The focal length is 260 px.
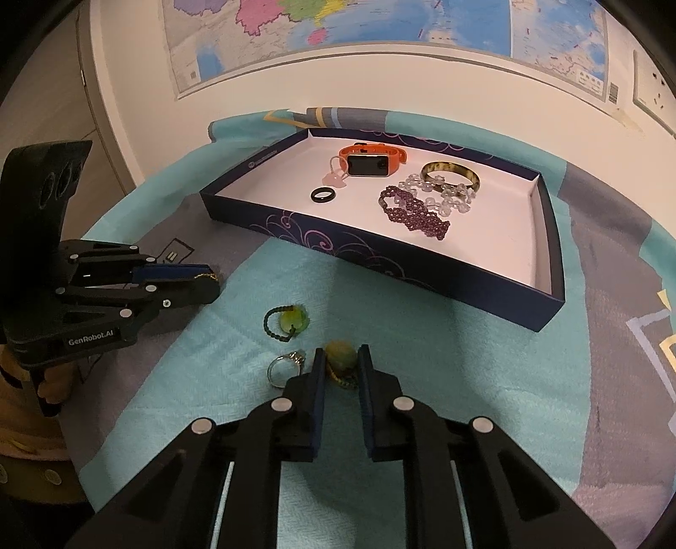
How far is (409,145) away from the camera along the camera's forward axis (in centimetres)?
25.3

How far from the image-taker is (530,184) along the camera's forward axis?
202mm

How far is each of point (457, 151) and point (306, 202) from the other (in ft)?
0.563

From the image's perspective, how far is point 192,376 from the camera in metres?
0.127

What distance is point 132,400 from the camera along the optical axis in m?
0.115

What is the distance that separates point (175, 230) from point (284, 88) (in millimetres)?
326

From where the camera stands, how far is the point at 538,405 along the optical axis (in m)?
0.095

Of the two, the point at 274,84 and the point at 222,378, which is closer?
the point at 222,378

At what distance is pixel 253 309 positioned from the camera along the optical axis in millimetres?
154

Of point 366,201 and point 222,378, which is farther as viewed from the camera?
point 366,201

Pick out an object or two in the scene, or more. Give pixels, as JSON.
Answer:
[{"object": "cord", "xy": [341, 359]}]

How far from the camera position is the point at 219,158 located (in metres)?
0.352

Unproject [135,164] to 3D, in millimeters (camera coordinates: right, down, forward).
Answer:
(-1043, -649, 894)

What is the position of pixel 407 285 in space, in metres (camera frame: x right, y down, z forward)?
(0.041, -0.003, 0.154)

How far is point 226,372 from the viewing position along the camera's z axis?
12.8cm

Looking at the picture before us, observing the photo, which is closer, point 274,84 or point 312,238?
point 312,238

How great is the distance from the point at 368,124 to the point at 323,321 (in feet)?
1.021

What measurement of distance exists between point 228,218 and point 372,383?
0.192 meters
